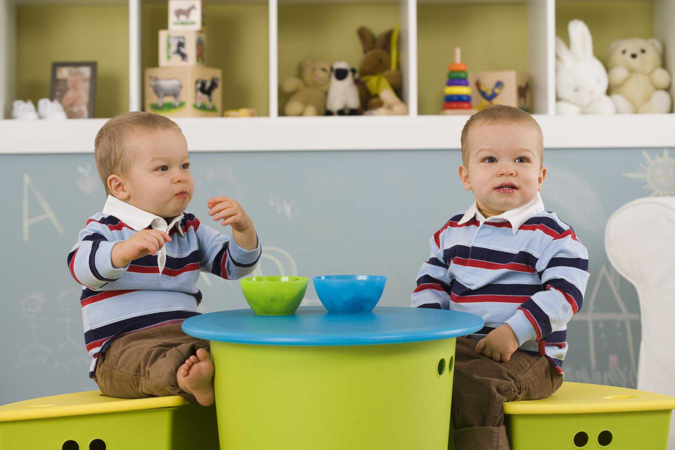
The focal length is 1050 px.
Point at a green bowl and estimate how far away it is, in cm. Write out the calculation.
Location: (274, 294)
Edge pixels: (244, 295), (303, 293)
Span in pixels = sqrt((303 - 244)**2 + (295 - 293)**2) = 59 px
Physical span ~ 9.7 cm
Distance from the camera = focal length * physical span / span in pixels = 1050 * 9.7 / 59 = 172.6 cm
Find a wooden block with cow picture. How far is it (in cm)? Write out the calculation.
Location: (184, 92)
Edge pixels: (145, 89), (221, 93)
Span in pixels = sqrt((221 - 145)**2 + (93 - 89)**2) = 76 px
Physical span ~ 18.1 cm
Distance from the camera = focal length * physical span / span in pixels = 1050 * 18.1 / 76 = 250.1 cm
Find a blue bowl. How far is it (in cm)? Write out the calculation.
Location: (350, 292)
Edge pixels: (316, 293), (383, 290)
Span in pixels = sqrt((383 - 316)**2 + (293 - 290)**2) = 67 px
Physical span ~ 10.7 cm
Distance from the camera = focal length * physical span / span in pixels = 1050 * 10.7 / 67 = 167.7 cm
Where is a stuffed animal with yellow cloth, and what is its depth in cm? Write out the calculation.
Location: (378, 67)
Edge pixels: (374, 108), (382, 33)
Span in pixels = sqrt((382 - 374)**2 + (108 - 33)**2) = 75 px
Physical span ~ 19.0 cm
Distance from the camera = focal length * physical span / span in pixels = 1050 * 19.0 / 75 = 266.0 cm
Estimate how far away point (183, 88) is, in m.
2.46
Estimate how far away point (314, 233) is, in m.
2.46
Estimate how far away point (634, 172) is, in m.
2.45
